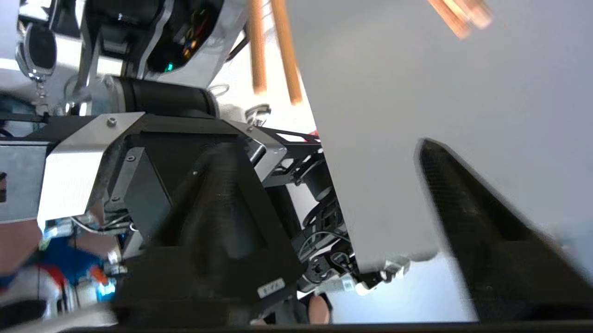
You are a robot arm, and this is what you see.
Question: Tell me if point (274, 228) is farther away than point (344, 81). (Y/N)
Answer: Y

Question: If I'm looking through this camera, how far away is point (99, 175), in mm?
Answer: 388 millimetres

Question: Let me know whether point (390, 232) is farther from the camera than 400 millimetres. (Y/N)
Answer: N

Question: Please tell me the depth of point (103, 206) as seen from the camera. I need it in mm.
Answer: 472 millimetres

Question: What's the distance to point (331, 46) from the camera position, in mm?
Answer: 225 millimetres

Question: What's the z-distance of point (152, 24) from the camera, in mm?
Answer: 645 millimetres

